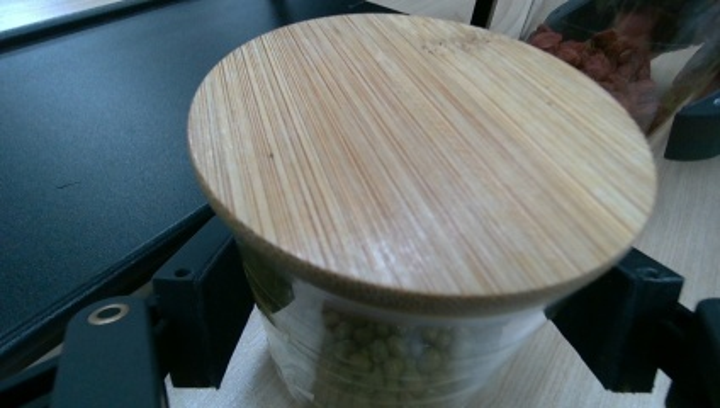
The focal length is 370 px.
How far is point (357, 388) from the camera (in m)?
0.062
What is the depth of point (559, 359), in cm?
12.0
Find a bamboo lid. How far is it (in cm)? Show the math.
Pixel: (421, 162)
Opposite edges: (189, 126), (650, 203)
Apparent size = sqrt((650 - 189)**2 + (203 - 126)**2) = 467 px
Actual size ~ 6.8 cm
Depth = focal length * actual size / apparent size = 370 * 6.8 / 467 = 5.4 cm
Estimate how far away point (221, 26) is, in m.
0.240
